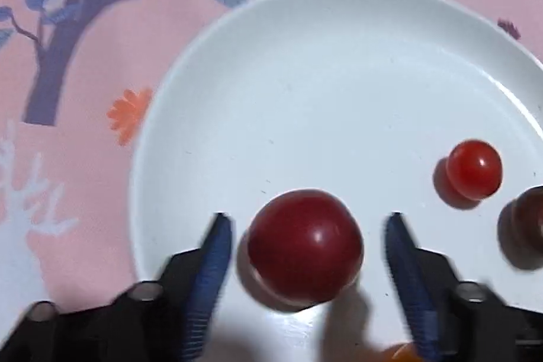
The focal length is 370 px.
From the image, the width of the dark red plum at (x=305, y=253) is estimated at 3.7 cm.
Of the white plate at (x=312, y=50) and the dark red plum at (x=305, y=253), nearest the camera position is the dark red plum.
The actual distance between the dark red plum at (x=305, y=253) and the white plate at (x=312, y=50) is close to 12.1 cm.
